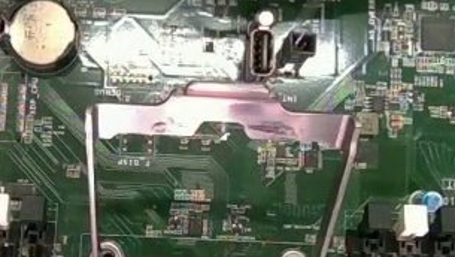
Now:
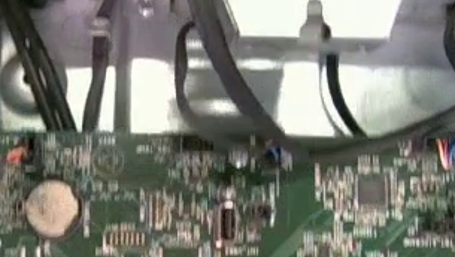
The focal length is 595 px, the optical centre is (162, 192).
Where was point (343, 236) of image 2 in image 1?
[402, 86]
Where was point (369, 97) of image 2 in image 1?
out of view
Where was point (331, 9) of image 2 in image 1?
out of view
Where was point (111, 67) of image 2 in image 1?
out of view
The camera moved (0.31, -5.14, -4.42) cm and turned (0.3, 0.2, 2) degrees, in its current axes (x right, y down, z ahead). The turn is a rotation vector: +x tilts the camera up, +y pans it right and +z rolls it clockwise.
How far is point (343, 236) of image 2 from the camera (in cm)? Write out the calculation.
Match in image 1: (402, 86)
Lens distortion: small
Corrected for the turn = (402, 86) rotated by (-0.3, -0.2, -2) degrees = (396, 81)
Parallax in y = 81 - 236 = -155 px
Pixels from centre = 81 - 192 = -111 px
Depth = (focal length * move down - pixels from centre * move ahead) / parallax = (595 * (-5.14) - (-111) * (-4.42)) / (-155) = (-3058.3 - 490.62) / (-155) = -3548.92 / (-155) = 22.9 cm
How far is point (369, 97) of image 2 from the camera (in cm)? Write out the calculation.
Match in image 1: out of view, so can't triangulate
Depth by eye ~ 24.6 cm
